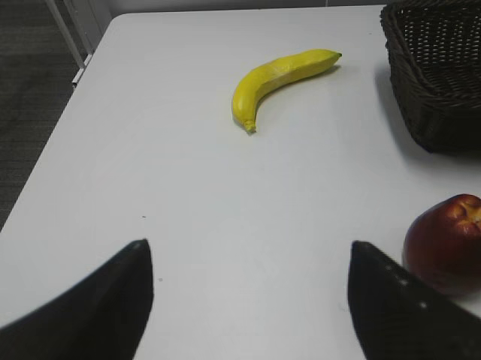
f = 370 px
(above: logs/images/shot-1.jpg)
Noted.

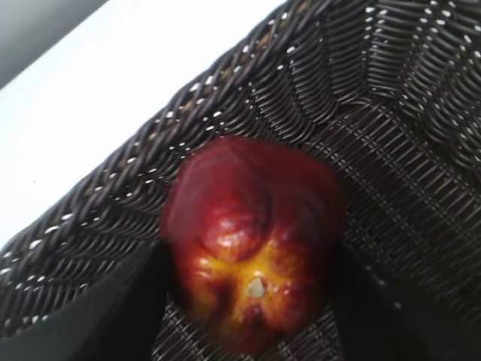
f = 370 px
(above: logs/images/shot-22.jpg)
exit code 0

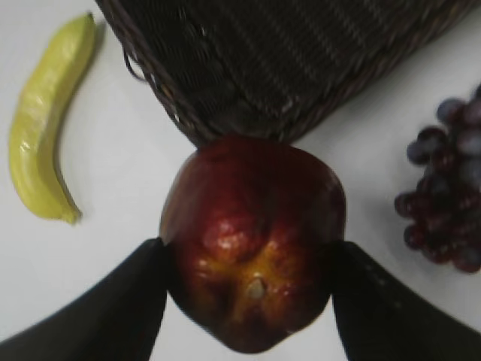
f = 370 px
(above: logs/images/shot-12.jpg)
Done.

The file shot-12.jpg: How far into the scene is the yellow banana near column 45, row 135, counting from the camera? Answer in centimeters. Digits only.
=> 34
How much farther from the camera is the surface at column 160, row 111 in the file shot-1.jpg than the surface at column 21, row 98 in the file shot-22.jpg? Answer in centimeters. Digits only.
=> 21
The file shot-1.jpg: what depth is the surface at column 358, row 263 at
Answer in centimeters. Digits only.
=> 11
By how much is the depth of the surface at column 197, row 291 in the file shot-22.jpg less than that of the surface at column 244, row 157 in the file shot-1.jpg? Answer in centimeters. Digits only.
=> 32
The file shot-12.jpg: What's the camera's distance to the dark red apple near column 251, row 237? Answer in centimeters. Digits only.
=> 10
